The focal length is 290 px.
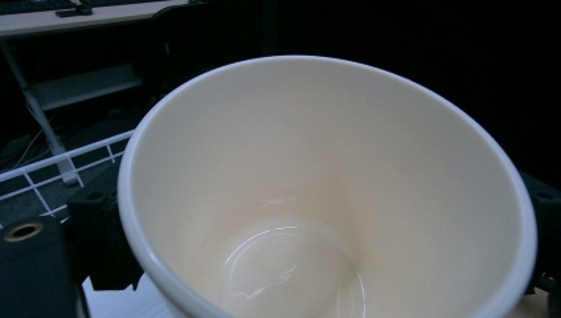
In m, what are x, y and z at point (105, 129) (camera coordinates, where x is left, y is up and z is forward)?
(1.146, 0.196, 1.864)

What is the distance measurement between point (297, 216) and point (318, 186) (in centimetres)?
2.2

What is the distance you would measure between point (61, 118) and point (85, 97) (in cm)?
35.0

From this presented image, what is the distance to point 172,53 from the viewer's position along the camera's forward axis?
174.9 centimetres

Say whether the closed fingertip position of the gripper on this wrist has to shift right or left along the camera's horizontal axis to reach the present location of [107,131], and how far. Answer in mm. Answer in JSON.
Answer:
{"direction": "left", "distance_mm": 1124}

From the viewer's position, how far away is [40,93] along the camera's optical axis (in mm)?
1473

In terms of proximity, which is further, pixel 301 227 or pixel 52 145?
pixel 52 145

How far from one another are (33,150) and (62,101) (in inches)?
14.25

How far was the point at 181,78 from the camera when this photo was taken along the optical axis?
154.5cm

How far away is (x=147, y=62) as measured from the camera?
1.664 metres

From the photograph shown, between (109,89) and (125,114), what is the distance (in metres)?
0.385

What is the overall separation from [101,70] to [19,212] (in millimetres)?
819

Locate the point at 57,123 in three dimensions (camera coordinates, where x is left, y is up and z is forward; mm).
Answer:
(1397, 221, 1783)

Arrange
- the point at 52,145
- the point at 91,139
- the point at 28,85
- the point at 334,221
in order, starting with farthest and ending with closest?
the point at 91,139 > the point at 52,145 > the point at 28,85 > the point at 334,221

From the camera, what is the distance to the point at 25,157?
62.51 inches

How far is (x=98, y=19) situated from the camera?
1.239 meters

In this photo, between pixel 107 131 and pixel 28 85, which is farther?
pixel 107 131

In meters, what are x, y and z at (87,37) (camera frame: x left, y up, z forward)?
(1.114, 0.702, 1.645)

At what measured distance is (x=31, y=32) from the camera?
1091 mm

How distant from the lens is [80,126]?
186.3cm

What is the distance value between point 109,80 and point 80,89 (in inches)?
6.06

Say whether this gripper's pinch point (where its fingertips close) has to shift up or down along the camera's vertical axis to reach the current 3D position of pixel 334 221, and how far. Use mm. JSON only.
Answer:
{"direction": "down", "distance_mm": 32}

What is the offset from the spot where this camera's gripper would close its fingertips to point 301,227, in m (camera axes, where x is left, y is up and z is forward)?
(-0.001, -0.036, 0.049)

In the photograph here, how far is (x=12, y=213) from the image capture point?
4.348ft

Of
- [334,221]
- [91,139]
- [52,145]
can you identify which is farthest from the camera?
[91,139]

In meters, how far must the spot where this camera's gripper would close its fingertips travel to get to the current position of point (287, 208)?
0.056
